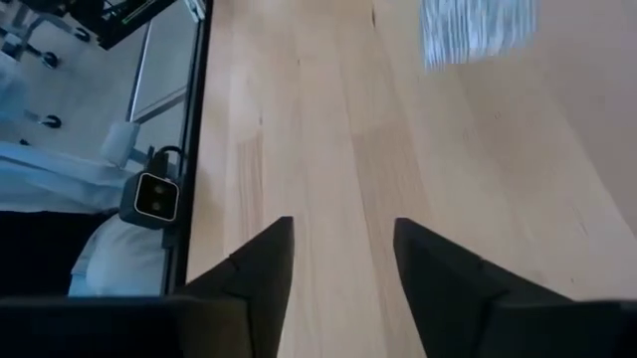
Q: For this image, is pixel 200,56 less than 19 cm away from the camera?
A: No.
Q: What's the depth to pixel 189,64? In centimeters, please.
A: 46.5
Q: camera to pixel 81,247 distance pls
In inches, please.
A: 25.9
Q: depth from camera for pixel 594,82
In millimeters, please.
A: 200
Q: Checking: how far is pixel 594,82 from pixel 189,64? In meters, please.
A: 0.458
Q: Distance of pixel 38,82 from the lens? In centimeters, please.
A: 401.5
